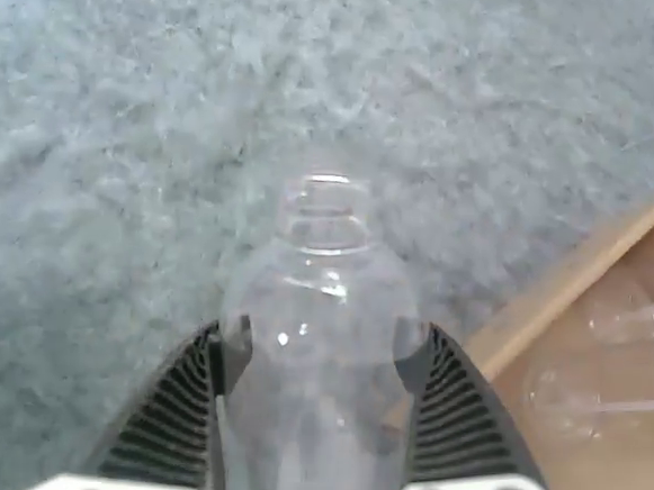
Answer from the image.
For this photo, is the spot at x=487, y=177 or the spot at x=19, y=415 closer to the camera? spot at x=19, y=415
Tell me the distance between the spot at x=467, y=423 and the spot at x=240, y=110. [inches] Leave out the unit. 7.4
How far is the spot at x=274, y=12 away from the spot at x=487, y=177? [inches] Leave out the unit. 5.3
